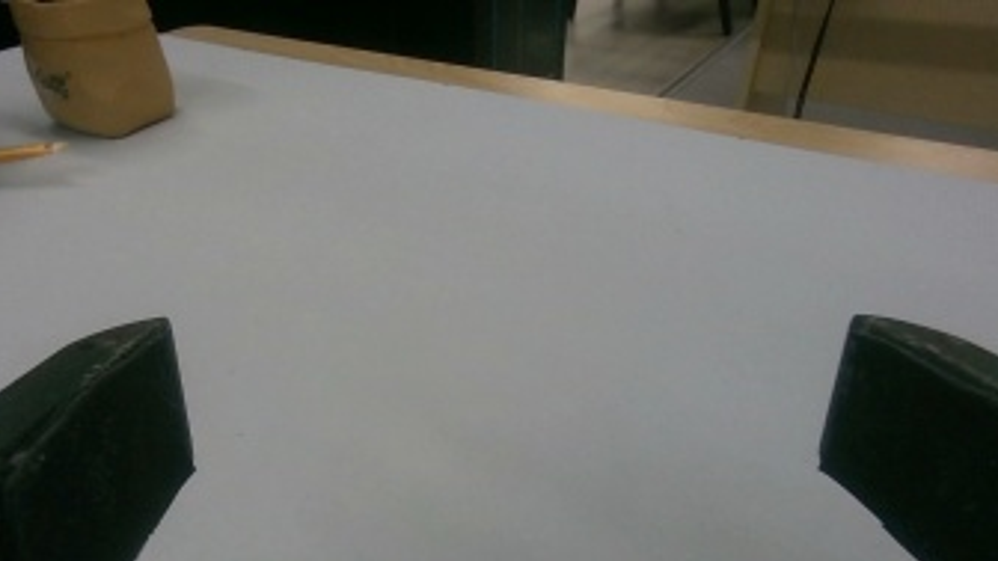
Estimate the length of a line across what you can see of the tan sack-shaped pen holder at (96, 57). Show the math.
Actual size ≈ 7.9 cm
Edges: (30, 78), (159, 41)
Size in pixels = √((159 − 30)² + (78 − 41)²) = 134 px
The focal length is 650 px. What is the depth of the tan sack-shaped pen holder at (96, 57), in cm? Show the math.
Depth = focal length × actual size / size in pixels = 650 × 7.9 / 134 = 38.3 cm
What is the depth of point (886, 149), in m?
0.388
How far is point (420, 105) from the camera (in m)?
0.423
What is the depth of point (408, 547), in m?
0.171
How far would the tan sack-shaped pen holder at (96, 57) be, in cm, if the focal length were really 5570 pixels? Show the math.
Depth = focal length × actual size / size in pixels = 5570 × 7.9 / 134 = 328.4 cm
